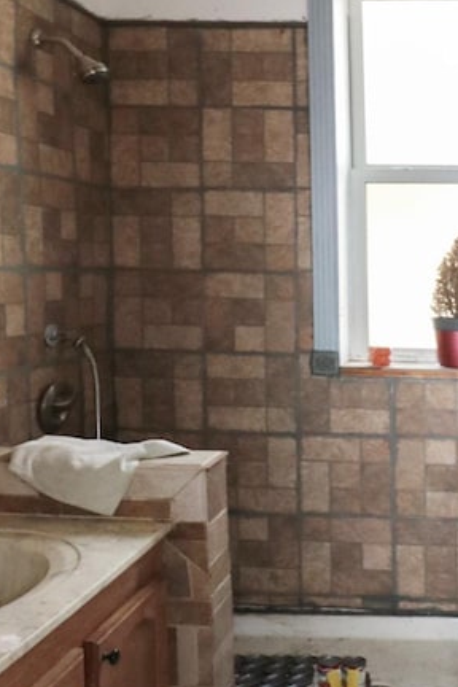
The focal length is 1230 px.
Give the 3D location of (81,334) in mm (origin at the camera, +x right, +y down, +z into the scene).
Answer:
(-469, -23, 4007)

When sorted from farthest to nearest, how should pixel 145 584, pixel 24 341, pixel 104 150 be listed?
pixel 104 150
pixel 24 341
pixel 145 584

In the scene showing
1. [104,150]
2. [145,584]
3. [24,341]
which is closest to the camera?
[145,584]

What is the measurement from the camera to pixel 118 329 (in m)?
4.28

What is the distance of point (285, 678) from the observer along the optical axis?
3.46 meters

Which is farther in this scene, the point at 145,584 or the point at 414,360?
the point at 414,360

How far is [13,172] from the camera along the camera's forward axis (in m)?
3.54

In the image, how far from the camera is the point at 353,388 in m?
4.15

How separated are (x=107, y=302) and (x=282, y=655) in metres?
1.34

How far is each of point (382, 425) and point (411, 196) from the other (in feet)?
2.64

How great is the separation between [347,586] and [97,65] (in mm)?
1859

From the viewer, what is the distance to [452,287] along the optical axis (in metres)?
4.10

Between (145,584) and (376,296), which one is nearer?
(145,584)

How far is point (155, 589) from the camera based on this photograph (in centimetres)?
271

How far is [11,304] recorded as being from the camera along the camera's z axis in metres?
3.52

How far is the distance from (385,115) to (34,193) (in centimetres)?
132

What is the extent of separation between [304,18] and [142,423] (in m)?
1.44

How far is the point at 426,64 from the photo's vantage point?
14.1 feet

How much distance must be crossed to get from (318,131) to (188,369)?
90cm

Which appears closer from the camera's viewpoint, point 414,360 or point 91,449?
point 91,449

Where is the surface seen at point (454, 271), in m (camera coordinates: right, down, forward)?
(0.75, -0.24, 4.11)

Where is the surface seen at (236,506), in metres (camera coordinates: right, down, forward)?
(0.02, 0.56, 4.21)

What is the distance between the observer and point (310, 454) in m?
4.17
